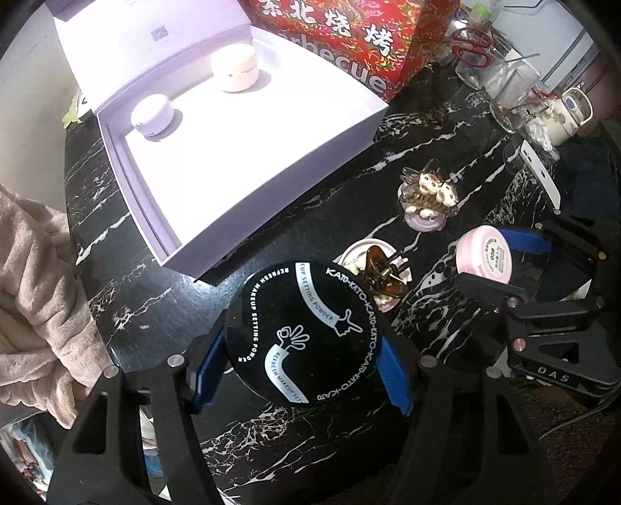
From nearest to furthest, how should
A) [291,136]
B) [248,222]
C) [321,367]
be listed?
[321,367] < [248,222] < [291,136]

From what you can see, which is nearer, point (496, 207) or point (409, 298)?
point (409, 298)

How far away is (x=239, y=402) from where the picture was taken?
0.166 metres

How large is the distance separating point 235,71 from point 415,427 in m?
0.302

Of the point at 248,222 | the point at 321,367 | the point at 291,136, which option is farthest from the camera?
the point at 291,136

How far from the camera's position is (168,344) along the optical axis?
17.2 centimetres

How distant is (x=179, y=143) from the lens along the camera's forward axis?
0.211m

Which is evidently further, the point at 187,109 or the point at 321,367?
the point at 187,109

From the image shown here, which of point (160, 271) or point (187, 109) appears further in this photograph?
point (187, 109)

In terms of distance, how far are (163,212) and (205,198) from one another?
0.044m

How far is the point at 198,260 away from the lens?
162 millimetres

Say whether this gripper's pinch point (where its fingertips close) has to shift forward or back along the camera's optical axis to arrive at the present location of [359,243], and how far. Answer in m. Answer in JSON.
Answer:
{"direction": "forward", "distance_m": 0.050}

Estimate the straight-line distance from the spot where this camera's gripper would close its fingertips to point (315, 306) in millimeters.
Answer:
38

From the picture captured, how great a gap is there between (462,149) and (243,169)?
0.901 feet

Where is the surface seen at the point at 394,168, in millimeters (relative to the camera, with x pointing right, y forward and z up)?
(95, 226, 84)

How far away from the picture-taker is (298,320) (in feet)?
0.305

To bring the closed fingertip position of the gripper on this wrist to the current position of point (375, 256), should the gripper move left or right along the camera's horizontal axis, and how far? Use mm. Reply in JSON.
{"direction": "right", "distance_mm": 44}

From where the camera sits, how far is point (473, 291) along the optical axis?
0.123 metres

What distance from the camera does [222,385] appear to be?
16.9 centimetres

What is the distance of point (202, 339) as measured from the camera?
8.8 cm

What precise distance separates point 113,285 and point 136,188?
0.097m

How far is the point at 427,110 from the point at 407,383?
333mm

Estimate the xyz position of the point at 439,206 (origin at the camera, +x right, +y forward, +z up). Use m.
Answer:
(0.117, 0.179, 0.037)

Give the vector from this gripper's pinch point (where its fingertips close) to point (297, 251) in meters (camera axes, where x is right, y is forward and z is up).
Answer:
(-0.004, 0.068, 0.033)

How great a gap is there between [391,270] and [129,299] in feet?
0.733

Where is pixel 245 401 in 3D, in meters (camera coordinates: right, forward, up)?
(-0.048, 0.167, -0.128)

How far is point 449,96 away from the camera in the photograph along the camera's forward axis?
0.274 m
